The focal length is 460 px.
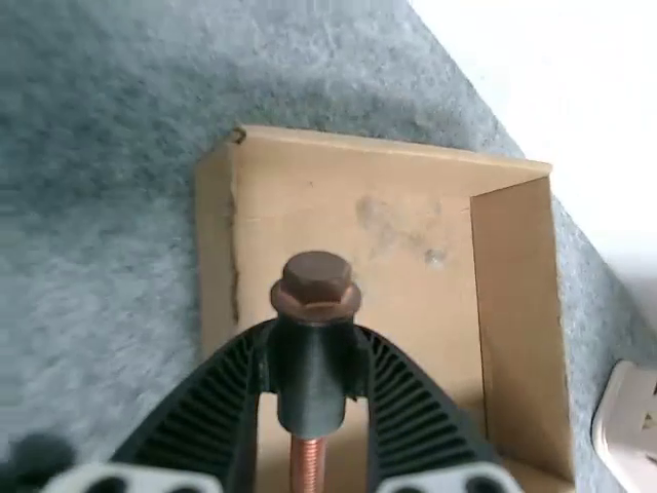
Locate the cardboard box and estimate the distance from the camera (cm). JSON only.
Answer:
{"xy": [518, 329], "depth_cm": 24.8}

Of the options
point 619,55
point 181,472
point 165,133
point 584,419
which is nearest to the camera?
point 181,472

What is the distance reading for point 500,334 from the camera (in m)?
0.256

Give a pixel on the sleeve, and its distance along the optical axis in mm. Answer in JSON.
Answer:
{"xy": [310, 381], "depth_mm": 110}

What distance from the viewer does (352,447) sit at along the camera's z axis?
0.699 ft

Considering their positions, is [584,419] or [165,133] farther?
[584,419]

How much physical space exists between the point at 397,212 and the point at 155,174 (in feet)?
0.395

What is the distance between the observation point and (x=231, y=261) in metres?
0.148

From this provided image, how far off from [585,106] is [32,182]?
0.254 metres

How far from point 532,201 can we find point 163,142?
18.4 cm

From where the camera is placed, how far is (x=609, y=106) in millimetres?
237

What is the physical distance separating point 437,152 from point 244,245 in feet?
0.295

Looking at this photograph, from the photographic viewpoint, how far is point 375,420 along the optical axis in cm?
9.2

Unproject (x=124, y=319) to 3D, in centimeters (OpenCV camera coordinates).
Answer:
(-7.9, 2.7, 16.9)

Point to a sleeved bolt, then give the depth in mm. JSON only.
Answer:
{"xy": [315, 293], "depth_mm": 104}

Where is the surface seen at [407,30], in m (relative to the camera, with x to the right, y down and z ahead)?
(0.037, -0.123, 0.263)

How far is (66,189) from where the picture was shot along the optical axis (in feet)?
0.538

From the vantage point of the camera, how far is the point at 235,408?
0.302ft

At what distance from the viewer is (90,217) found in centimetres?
16.7

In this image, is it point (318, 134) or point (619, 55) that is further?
point (619, 55)
